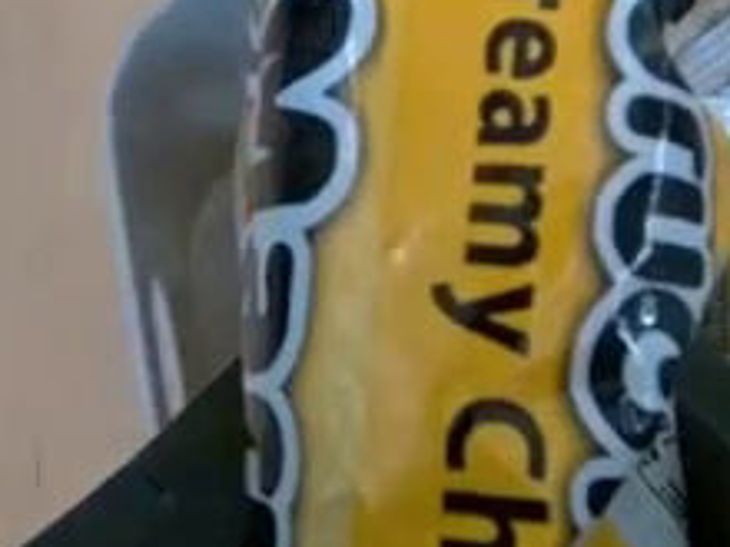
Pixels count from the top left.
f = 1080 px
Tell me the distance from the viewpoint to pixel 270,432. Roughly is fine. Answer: 7 centimetres
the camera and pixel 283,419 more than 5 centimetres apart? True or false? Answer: True
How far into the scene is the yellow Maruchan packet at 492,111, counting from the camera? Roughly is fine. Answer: 7 centimetres
